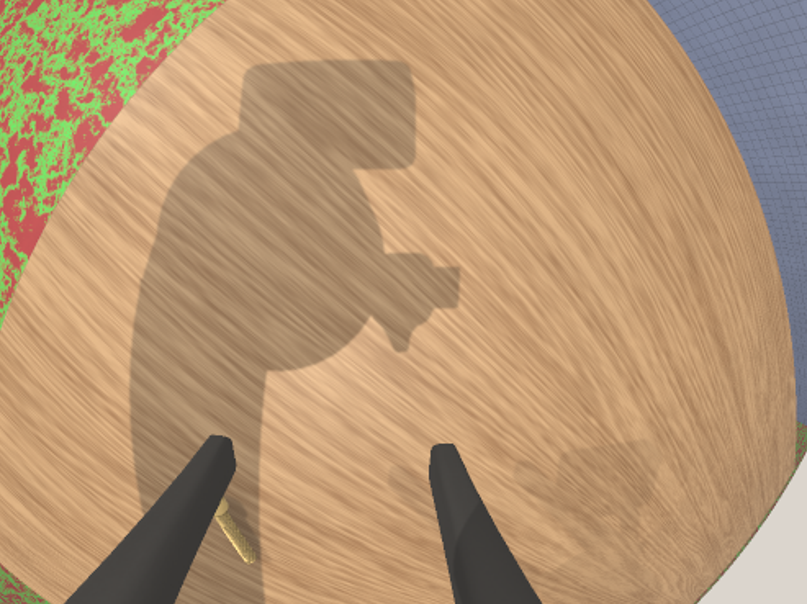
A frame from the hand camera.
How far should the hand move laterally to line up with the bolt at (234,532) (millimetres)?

left by 60 millimeters

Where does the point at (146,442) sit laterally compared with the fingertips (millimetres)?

left by 101 millimeters

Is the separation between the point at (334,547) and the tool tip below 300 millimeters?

yes

